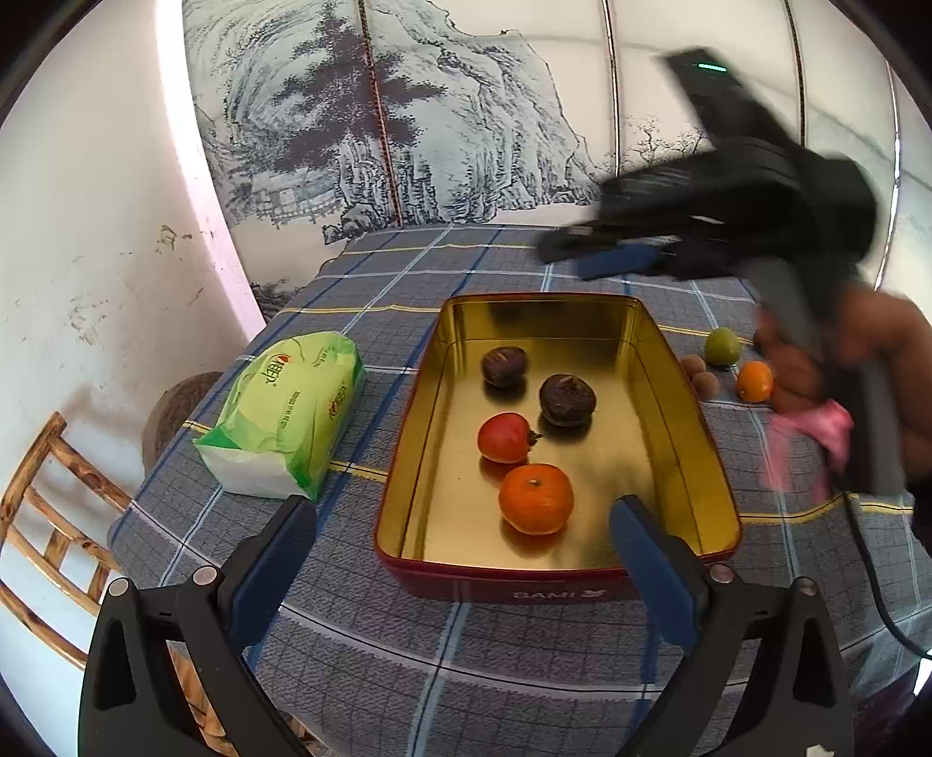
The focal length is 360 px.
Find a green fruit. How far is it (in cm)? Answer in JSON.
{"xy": [723, 348], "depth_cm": 25.8}
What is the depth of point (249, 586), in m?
0.06
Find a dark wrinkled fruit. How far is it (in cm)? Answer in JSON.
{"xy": [568, 400], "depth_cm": 23.5}
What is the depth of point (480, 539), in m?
0.19
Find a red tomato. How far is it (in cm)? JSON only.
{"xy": [506, 437], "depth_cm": 21.4}
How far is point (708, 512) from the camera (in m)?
0.16
